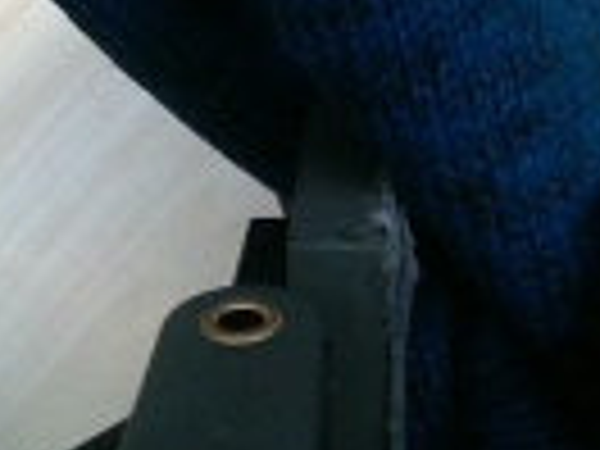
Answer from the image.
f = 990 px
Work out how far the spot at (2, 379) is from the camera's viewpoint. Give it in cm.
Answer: The camera is 29.5 centimetres from the spot at (2, 379).
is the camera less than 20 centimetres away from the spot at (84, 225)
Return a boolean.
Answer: false
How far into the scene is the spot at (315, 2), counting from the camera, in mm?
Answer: Its depth is about 81 millimetres.
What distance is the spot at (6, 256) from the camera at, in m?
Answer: About 0.305 metres from the camera.
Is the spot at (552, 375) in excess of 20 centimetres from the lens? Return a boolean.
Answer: false
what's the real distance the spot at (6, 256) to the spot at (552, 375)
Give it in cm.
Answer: Best guess: 23.9 centimetres.
